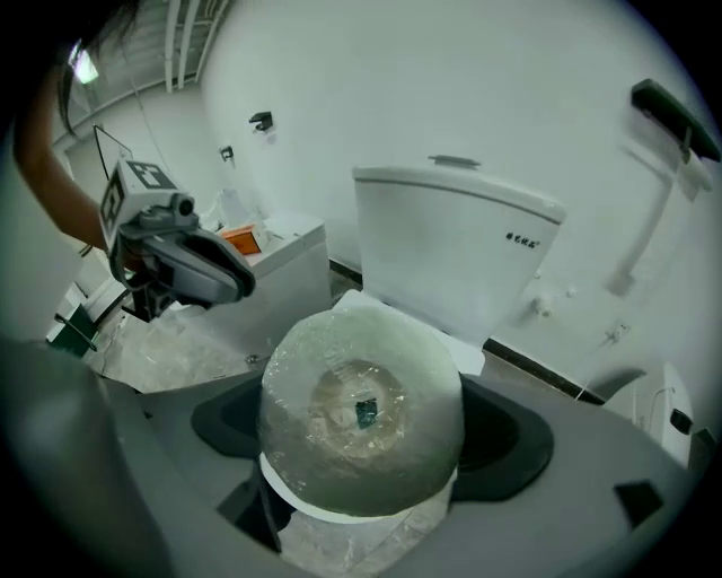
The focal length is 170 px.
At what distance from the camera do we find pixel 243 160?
4.143 ft

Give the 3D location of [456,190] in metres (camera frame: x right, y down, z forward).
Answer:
(0.135, -0.140, 0.203)

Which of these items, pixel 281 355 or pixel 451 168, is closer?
pixel 281 355

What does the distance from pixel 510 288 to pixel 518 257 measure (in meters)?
0.057

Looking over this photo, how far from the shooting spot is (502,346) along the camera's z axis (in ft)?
2.109

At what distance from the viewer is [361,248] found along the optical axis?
0.406 m

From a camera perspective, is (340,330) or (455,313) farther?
(455,313)

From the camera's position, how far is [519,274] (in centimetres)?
20.8

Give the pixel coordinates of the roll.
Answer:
(362, 413)

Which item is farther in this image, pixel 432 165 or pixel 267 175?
pixel 267 175

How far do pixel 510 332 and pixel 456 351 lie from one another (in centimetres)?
54.1

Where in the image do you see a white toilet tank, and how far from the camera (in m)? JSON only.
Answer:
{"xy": [452, 250], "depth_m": 0.264}

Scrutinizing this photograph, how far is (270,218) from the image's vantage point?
0.789m

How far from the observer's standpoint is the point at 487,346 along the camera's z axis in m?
0.702

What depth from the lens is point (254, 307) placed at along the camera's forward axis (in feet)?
1.932

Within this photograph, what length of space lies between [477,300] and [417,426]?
0.981 ft

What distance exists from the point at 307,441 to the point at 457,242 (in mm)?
300

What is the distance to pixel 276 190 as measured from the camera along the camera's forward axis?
1.170 meters

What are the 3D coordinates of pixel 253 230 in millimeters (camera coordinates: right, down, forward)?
(-367, -200, 510)
